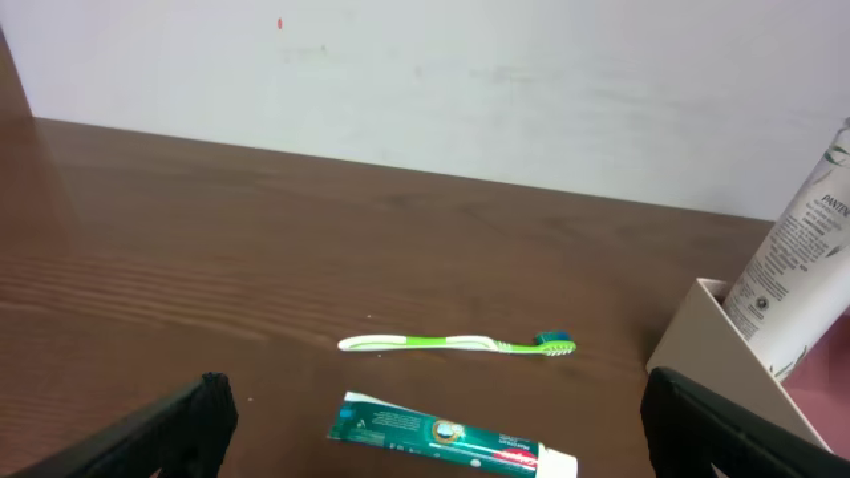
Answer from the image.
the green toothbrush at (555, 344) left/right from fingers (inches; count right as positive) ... +4
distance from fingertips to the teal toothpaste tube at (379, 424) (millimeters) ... 184
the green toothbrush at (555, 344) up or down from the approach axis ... down
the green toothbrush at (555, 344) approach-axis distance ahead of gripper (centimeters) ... 21
